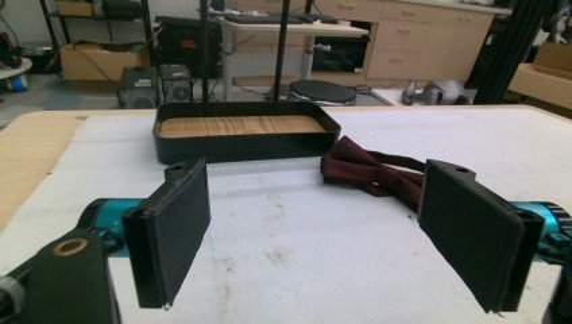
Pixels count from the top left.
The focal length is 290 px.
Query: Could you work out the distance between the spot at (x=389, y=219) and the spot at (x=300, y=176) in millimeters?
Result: 93 millimeters or so.
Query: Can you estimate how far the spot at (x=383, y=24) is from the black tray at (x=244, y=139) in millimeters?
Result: Roughly 2976 millimeters.
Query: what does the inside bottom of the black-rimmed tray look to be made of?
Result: It looks like wood, with a visible light-brown grain.
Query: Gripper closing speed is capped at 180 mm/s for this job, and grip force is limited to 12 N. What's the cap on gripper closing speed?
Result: Closing speed is capped at 180 mm/s.
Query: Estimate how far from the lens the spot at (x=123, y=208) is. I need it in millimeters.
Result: Approximately 75 millimeters.
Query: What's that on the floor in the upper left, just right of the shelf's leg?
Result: It's an open cardboard box.
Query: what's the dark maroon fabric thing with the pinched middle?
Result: a bow tie
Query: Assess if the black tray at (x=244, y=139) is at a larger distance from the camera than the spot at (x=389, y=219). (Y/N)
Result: Y.
